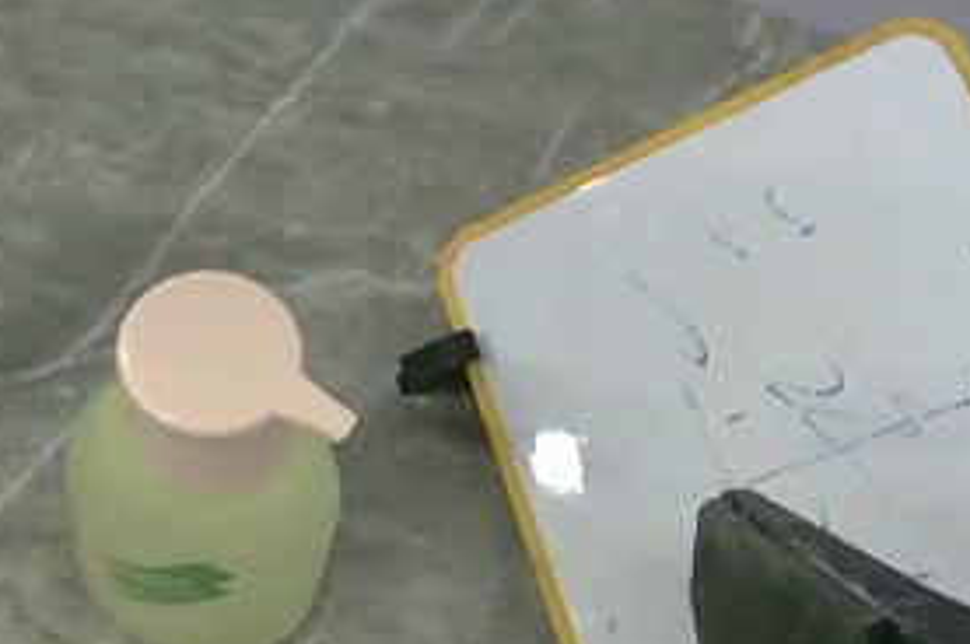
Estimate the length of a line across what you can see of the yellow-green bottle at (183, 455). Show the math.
Real size ≈ 8.1 cm
Edge pixels: (80, 421), (339, 507)
Size in pixels = √((339 − 80)² + (507 − 421)²) = 273 px
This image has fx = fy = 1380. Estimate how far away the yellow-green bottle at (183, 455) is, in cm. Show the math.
Distance from the camera = focal length × real size / size in pixels = 1380 × 8.1 / 273 = 40.9 cm
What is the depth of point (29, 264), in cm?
57.1
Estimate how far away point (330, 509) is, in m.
0.418
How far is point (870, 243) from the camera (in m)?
0.486
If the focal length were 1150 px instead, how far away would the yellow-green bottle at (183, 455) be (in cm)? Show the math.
Distance from the camera = focal length × real size / size in pixels = 1150 × 8.1 / 273 = 34.1 cm
